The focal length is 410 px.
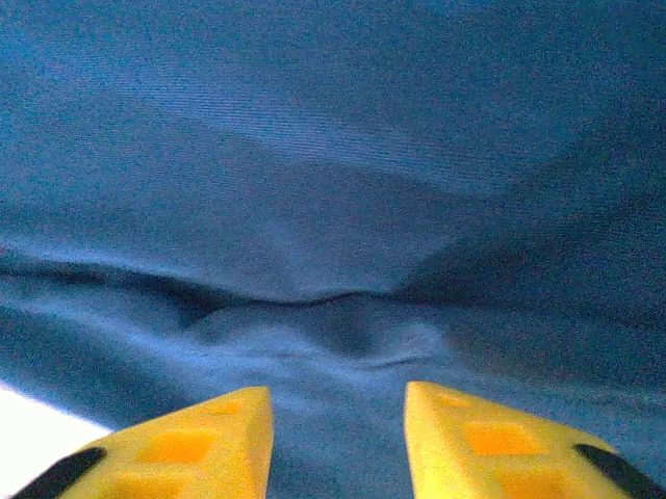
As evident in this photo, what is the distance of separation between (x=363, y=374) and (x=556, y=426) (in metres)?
0.056

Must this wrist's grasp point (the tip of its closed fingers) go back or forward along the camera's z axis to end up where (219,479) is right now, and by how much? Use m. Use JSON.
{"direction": "back", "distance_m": 0.036}

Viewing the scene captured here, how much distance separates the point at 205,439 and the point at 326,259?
5.3cm

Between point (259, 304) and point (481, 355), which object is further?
point (259, 304)

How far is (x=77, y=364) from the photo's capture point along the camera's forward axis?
0.177 metres

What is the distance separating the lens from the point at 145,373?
16.7 centimetres

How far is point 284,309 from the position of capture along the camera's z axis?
120mm

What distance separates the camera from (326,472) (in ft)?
0.490

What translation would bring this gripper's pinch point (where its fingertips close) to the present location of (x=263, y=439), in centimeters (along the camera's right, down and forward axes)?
(-1.6, 0.5, -0.6)

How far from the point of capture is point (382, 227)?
0.325 feet

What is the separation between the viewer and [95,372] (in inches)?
6.90

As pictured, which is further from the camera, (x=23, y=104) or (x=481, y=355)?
(x=23, y=104)

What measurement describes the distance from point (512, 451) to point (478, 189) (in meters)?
0.051

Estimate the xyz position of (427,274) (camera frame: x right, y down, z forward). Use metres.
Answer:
(0.023, 0.006, 0.100)

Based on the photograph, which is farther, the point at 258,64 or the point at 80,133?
the point at 80,133

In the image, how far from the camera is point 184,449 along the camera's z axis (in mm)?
73

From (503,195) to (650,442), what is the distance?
0.069m

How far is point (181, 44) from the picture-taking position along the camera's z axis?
10.0cm

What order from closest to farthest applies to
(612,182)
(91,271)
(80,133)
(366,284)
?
(612,182), (366,284), (80,133), (91,271)

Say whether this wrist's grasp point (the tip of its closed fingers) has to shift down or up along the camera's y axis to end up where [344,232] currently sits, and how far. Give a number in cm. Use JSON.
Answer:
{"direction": "up", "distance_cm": 4.0}

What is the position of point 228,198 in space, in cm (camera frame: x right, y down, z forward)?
(-3.0, -1.5, 11.5)

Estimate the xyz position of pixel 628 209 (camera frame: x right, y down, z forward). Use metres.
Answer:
(0.058, -0.008, 0.079)

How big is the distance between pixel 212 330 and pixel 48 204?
0.079 metres

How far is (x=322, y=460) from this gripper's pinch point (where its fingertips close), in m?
0.069

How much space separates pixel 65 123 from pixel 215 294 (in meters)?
0.073

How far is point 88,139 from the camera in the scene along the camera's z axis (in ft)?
0.420

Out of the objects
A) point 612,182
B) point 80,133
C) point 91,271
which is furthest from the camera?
point 91,271
